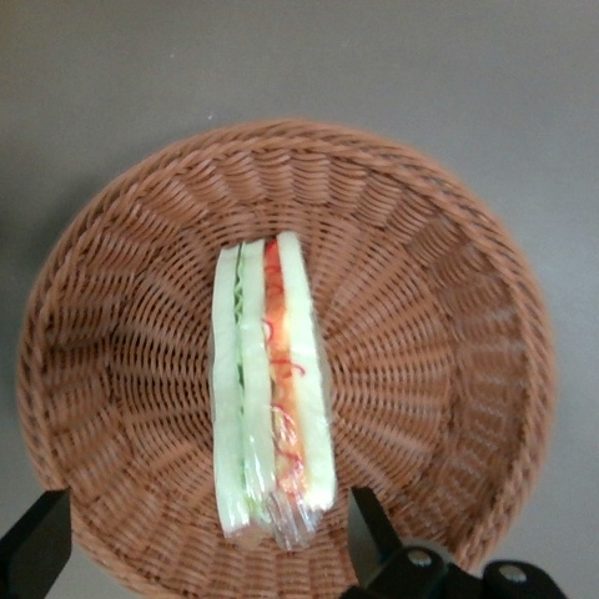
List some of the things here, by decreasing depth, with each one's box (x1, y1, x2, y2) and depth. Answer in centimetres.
- brown wicker basket: [17, 121, 554, 598]; 29.5 cm
- wrapped sandwich: [211, 232, 336, 549]; 19.4 cm

